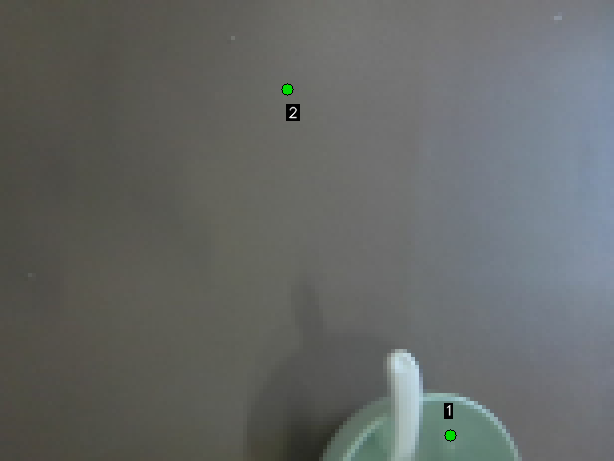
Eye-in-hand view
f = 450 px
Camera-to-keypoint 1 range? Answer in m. The depth of keypoint 1 is 0.281 m.
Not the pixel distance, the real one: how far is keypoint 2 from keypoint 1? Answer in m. The distance from keypoint 2 to keypoint 1 is 0.240 m.
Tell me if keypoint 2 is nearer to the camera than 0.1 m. no
